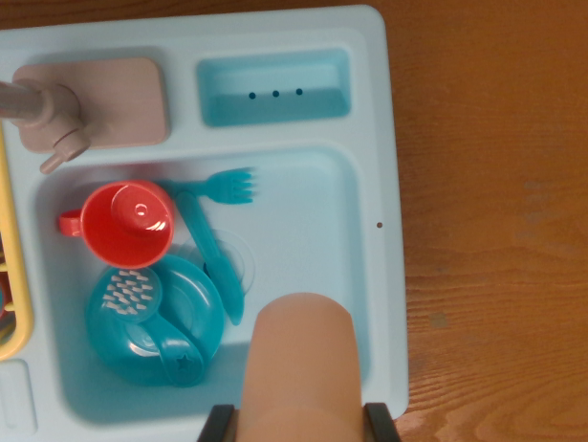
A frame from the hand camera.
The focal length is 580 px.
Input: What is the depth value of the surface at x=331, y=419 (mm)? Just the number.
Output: 112
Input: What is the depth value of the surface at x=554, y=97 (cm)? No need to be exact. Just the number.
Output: 45
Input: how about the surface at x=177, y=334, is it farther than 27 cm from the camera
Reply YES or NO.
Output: YES
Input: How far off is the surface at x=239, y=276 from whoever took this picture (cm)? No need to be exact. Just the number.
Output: 43
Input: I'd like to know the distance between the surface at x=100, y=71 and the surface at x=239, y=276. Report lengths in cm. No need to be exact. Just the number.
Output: 17
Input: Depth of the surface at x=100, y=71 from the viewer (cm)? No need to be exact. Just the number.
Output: 33
